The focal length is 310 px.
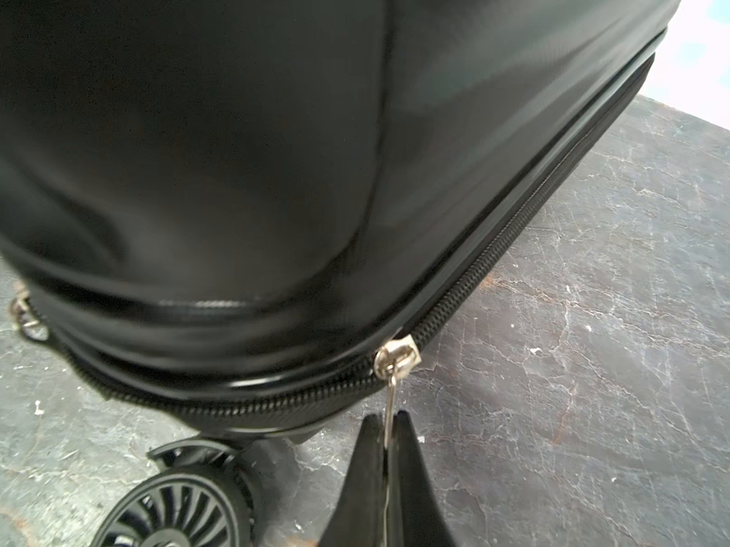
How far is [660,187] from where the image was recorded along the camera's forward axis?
0.956 feet

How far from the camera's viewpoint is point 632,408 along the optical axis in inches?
7.31

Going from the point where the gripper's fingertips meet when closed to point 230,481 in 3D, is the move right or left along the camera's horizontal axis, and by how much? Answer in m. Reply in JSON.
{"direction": "left", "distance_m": 0.068}

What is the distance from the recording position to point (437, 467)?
168 millimetres

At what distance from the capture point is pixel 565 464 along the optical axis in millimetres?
170

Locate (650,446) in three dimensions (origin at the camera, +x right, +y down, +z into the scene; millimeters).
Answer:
(173, 98, 176)

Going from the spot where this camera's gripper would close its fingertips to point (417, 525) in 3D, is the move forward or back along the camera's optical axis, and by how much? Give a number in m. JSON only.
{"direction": "back", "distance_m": 0.035}

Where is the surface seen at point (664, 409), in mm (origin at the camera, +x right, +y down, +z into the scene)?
(193, 82, 186)

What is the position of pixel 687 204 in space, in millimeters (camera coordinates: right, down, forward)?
(321, -64, 281)

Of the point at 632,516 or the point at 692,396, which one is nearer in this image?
the point at 632,516

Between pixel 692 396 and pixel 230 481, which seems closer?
pixel 230 481

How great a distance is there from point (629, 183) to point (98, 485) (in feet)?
1.505

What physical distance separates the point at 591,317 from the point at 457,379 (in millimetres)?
116

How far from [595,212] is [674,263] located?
0.236 feet

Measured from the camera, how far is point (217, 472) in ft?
0.484

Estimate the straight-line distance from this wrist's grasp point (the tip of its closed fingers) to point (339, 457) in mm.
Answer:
88

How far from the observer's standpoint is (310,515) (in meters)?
0.158

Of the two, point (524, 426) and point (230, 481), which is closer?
point (230, 481)

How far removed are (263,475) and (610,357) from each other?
230 millimetres

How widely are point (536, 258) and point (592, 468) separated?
13.7cm

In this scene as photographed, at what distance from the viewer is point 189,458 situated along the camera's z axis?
0.524 feet

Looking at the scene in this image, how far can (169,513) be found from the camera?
13.4 cm

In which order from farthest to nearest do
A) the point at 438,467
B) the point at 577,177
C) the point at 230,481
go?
the point at 577,177
the point at 438,467
the point at 230,481

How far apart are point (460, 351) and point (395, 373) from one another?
0.118 m

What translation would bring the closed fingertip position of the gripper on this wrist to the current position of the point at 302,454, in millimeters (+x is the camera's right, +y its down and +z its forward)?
(-40, 42, 74)

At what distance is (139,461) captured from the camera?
16.8 cm

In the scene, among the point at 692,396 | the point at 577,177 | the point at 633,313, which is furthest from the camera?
the point at 577,177
